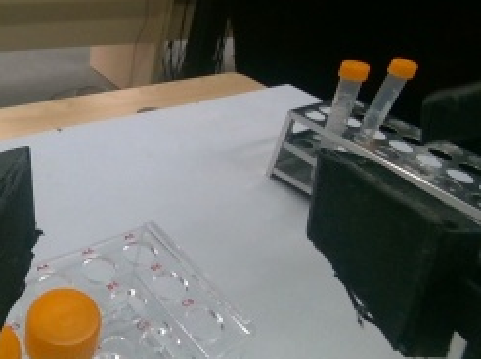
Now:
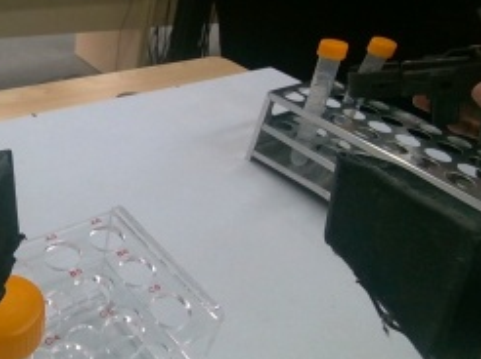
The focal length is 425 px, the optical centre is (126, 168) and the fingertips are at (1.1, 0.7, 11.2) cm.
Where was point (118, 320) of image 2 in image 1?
[153, 332]
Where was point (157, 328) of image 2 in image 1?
[190, 341]
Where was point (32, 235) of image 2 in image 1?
[70, 248]
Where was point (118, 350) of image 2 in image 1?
out of view
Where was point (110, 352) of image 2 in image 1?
out of view
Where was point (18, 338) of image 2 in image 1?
[79, 346]
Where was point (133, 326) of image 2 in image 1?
[168, 338]
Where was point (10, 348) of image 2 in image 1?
[71, 355]
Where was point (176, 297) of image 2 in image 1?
[209, 311]
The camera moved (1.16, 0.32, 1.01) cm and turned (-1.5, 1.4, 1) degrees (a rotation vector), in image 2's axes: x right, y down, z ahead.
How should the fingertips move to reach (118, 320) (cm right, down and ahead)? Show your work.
In image 1: (153, 332)
Lens distortion: small
Without the rotation = (153, 332) rotated by (1.5, -1.4, -1) degrees = (145, 319)
Disparity in x = 145 - 118 = 27 px
Pixels from centre = 145 - 126 = 19 px
Depth = (focal length * move right - pixels from centre * move ahead) / disparity = (425 * 1.16 - 19 * 1.01) / 27 = (493 - 19.19) / 27 = 473.81 / 27 = 17.5 cm
Right of the camera = (x - centre x) * depth / focal length = (118 - 126) * 17.5 / 425 = -0.3 cm
Down from the camera = (y - centre y) * depth / focal length = (320 - 168) * 17.5 / 425 = 6.3 cm
From the fingertips = (right, down, depth) - fingertips = (-0.3, 6.3, 17.5) - (1.1, 0.7, 11.2) = (-1.4, 5.6, 6.3) cm
Would the fingertips close on that exact spot? no
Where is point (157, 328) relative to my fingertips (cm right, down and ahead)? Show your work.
In image 1: (190, 341)
Lens distortion: small
Without the rotation = (190, 341) rotated by (1.5, -1.4, -1) degrees = (182, 327)
Disparity in x = 182 - 157 = 25 px
Pixels from centre = 182 - 126 = 56 px
Depth = (focal length * move right - pixels from centre * move ahead) / disparity = (425 * 1.16 - 56 * 1.01) / 25 = (493 - 56.56) / 25 = 436.44 / 25 = 17.5 cm
Right of the camera = (x - centre x) * depth / focal length = (157 - 126) * 17.5 / 425 = 1.3 cm
Down from the camera = (y - centre y) * depth / focal length = (328 - 168) * 17.5 / 425 = 6.6 cm
From the fingertips = (right, down, depth) - fingertips = (1.3, 6.6, 17.5) - (1.1, 0.7, 11.2) = (0.2, 5.9, 6.3) cm
Would the fingertips close on that exact spot? no
